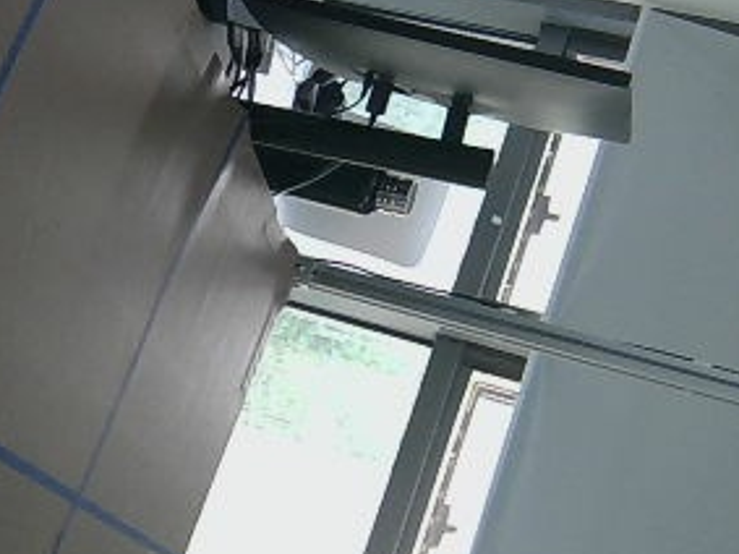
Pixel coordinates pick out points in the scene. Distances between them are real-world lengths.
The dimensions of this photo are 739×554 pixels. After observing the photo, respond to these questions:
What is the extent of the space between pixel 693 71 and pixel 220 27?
204.0cm

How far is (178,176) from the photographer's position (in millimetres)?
1046

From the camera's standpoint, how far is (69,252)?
0.881m

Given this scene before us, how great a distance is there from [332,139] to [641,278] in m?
1.779

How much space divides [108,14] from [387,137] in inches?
17.45

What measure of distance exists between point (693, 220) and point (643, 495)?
66.1cm

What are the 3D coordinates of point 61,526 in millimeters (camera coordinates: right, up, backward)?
(-260, -212, -1002)

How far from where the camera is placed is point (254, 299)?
1.368 metres

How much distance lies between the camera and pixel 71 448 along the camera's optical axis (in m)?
0.984

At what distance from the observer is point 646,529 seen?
263.5cm

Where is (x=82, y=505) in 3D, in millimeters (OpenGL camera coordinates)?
(-250, -200, -1035)

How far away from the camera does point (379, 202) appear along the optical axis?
1.451 metres

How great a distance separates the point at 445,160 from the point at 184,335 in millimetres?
307

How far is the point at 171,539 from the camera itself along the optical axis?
131.2 cm

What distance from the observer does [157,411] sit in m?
1.155

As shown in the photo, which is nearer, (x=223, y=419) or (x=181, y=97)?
(x=181, y=97)

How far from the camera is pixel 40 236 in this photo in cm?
82.7

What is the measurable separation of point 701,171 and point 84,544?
2.189 meters

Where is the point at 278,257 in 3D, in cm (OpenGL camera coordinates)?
(-10.6, 2.3, -140.3)

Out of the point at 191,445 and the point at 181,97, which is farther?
the point at 191,445
